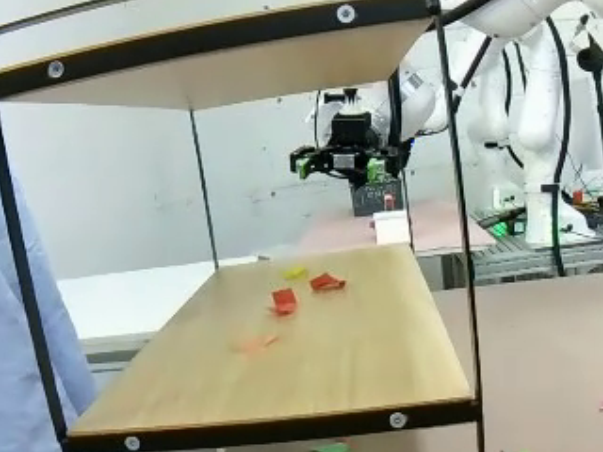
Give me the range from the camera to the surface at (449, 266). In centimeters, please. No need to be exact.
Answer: 180
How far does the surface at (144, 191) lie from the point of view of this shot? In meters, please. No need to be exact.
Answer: 3.33
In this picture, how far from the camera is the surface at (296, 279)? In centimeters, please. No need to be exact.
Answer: 60
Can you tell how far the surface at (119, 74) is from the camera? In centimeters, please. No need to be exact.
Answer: 31
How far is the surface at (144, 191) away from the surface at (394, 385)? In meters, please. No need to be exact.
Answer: 3.12
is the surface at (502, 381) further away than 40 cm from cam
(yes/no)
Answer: Yes.
